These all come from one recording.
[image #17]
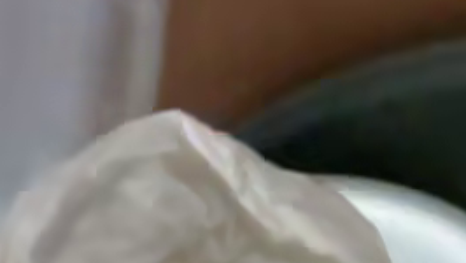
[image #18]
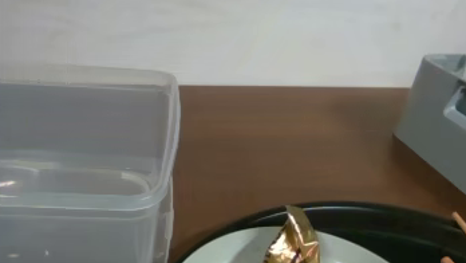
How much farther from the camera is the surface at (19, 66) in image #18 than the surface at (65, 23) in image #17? 34.8 centimeters
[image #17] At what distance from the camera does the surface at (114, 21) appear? 22.0 centimeters
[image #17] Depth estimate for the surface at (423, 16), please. 20.3 centimeters
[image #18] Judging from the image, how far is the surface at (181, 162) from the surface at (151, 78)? 11.3 centimeters
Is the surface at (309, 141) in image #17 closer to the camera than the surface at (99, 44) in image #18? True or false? True
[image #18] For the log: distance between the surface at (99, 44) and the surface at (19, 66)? 11.1 centimeters
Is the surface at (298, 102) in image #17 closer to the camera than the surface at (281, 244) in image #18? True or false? True
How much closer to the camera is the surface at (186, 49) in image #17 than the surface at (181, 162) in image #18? 23.8 centimeters
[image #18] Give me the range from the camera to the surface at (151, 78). 37.8 centimeters
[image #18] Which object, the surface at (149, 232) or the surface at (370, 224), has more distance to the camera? The surface at (370, 224)
